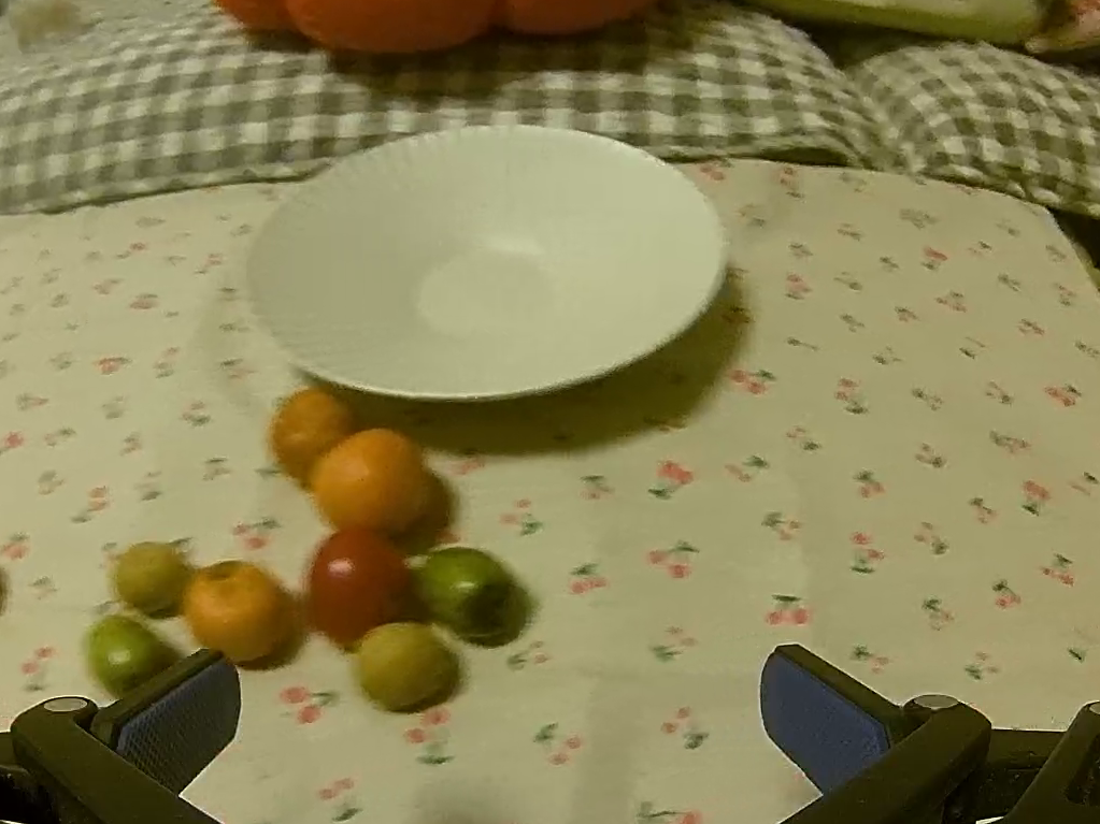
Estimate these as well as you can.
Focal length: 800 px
Operator: If a robot asked for the item further left, in the camera's view, chose wrongly, which did it take, the red tomato at (360, 580) or the dark green fruit at (127, 652)? Format: JSON
Robot: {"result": "the red tomato"}
Operator: Which way should the camera turn, right or left, for the dark green fruit at (127, 652) to leave the frame before whatever is at the centre of the current view does? Format: JSON
Robot: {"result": "right"}
